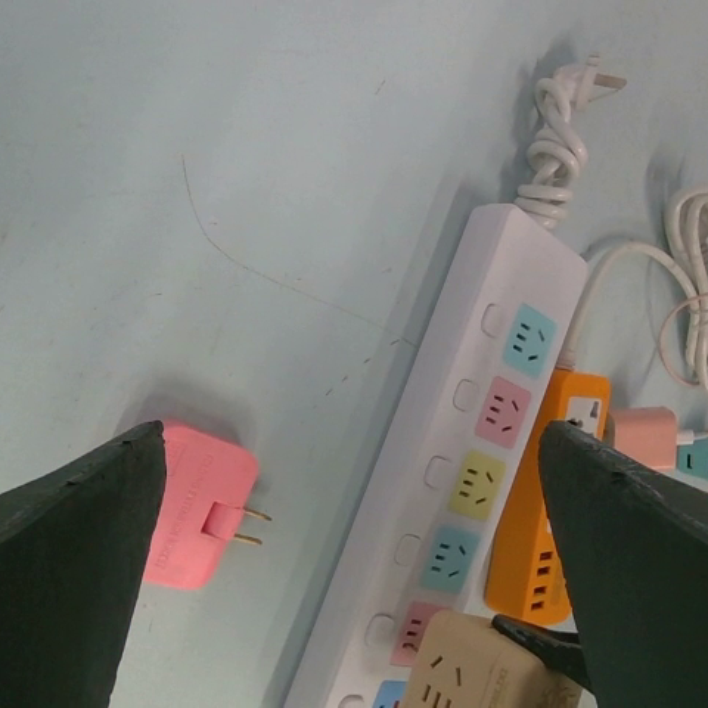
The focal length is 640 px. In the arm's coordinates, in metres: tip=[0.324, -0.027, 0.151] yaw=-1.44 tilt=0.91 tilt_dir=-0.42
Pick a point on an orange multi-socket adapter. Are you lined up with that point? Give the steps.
Orange multi-socket adapter: at (524, 593)
Going straight down, the gripper lands at: (162, 364)
Error right in the picture: about 0.202 m
Error up in the picture: about -0.152 m
Picture right, in the arm's axes = (cos(yaw), sin(yaw)) = (cos(-1.44), sin(-1.44)) = (0.130, -0.991)
Picture up, in the arm's axes = (-sin(yaw), cos(yaw)) = (0.991, 0.130)
Move = error right * picture right + error up * picture up = 0.202 * (0.130, -0.991) + (-0.152) * (0.991, 0.130) = (-0.124, -0.220) m
Target = tip + move = (0.324, -0.027) + (-0.124, -0.220) = (0.200, -0.247) m
Distance to move = sqrt((-0.124)^2 + (-0.220)^2) = 0.253 m
Lined up (within 0.02 m)? 0.253 >= 0.02, so no
